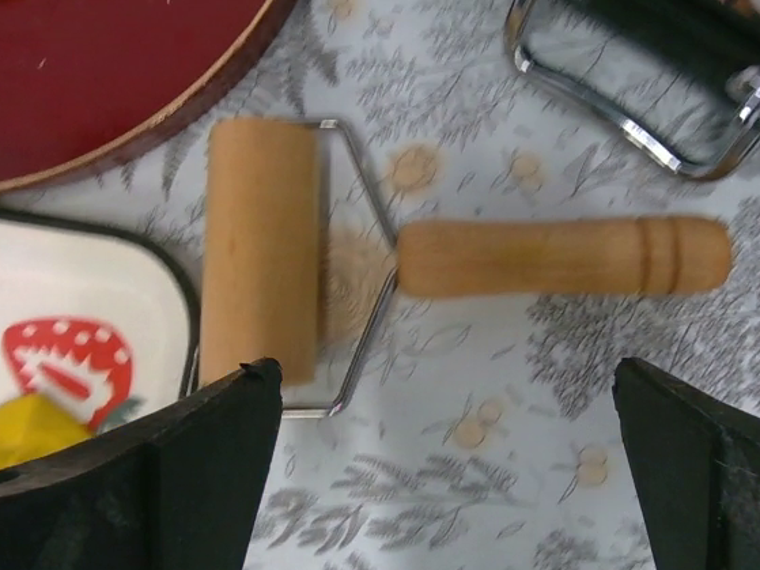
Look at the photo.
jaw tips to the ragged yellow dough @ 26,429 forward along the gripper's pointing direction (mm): 25
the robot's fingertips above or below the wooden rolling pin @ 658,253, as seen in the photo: below
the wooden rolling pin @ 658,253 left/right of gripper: right
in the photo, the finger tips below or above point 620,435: above
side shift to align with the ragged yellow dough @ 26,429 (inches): left: 6
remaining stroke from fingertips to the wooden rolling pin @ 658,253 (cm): 6
